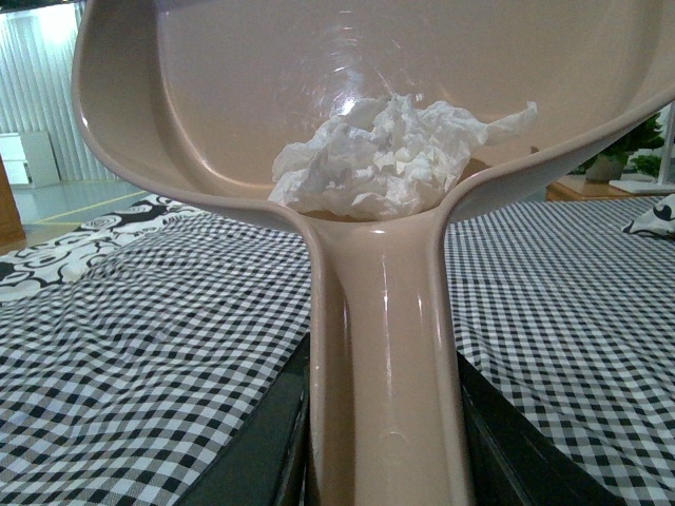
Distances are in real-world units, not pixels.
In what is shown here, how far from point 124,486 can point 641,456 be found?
46.2cm

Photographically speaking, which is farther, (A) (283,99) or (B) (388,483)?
(A) (283,99)

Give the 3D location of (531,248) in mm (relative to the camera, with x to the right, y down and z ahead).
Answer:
(449, -25, 969)

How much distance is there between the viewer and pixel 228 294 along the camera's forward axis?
2.087 ft

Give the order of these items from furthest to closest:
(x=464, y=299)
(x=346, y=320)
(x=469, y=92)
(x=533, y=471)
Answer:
1. (x=464, y=299)
2. (x=469, y=92)
3. (x=346, y=320)
4. (x=533, y=471)

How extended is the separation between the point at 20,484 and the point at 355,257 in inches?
16.07

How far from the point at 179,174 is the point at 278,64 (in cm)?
6.6

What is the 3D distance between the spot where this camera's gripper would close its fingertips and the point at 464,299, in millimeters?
669

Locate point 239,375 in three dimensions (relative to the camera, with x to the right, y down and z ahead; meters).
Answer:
(-0.101, 0.122, 0.437)

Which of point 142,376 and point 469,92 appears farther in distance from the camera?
point 142,376

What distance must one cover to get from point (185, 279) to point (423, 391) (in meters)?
0.676

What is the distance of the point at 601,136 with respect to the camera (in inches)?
3.47

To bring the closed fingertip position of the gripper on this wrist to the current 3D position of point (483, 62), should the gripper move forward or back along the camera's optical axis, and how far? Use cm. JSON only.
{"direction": "forward", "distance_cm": 6.2}

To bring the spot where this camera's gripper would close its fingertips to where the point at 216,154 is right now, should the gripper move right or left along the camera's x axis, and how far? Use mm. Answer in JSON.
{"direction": "left", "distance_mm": 63}

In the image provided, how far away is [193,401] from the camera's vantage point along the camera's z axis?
1.303 feet

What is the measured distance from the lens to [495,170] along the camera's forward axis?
0.088 meters

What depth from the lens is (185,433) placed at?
36.2 centimetres

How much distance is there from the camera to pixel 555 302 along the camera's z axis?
70.6cm

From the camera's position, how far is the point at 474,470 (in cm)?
7.3

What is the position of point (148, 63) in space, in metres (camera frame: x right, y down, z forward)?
(-0.089, -0.092, 0.196)

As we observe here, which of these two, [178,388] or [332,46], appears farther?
[178,388]

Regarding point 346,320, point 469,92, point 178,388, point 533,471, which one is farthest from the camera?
point 178,388

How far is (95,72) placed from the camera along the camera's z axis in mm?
175

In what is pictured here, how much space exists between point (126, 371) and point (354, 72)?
433 mm

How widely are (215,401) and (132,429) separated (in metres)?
0.075

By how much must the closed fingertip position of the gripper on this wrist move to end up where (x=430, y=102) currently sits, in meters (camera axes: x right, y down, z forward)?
(0.028, -0.082, 0.062)

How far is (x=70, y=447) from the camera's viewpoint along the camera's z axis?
0.373m
